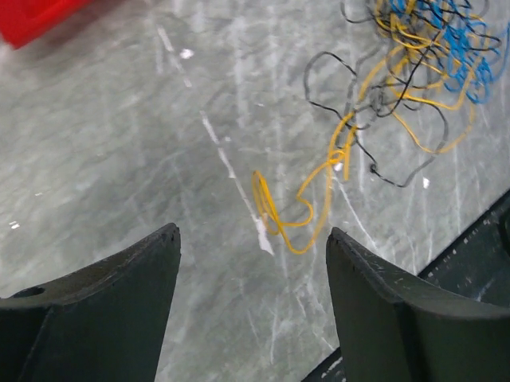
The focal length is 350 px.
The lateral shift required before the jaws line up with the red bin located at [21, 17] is 10.6 cm left.
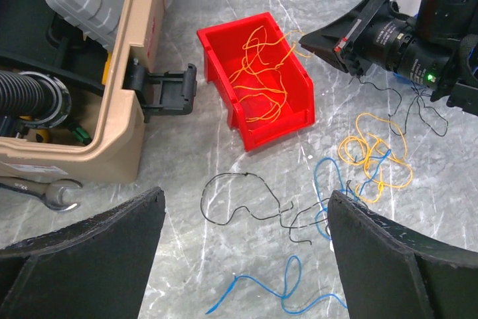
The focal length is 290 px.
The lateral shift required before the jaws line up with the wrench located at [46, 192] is 27.7 cm left.
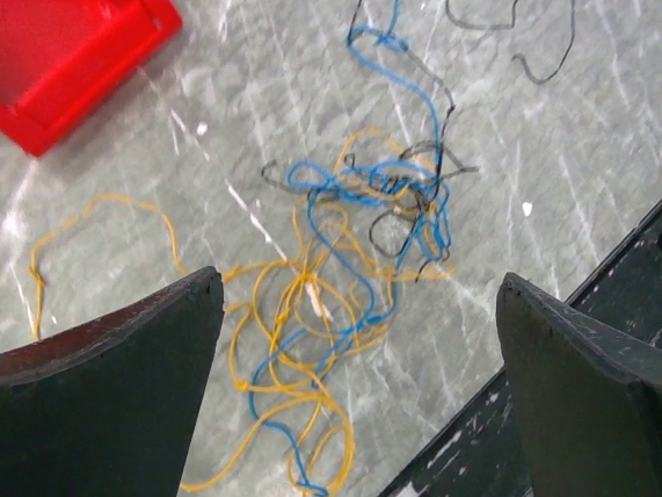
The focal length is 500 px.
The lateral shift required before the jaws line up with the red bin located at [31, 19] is 21.5 cm left.
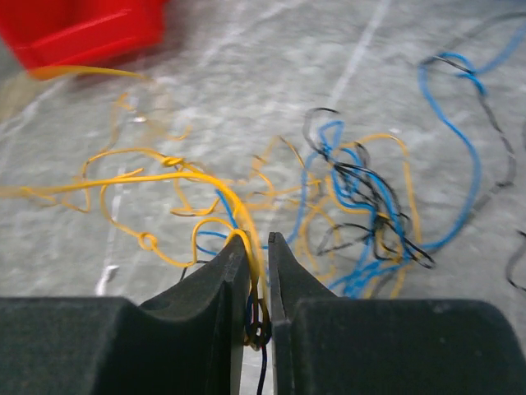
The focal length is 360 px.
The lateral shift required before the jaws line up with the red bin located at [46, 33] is 18.9 cm left.
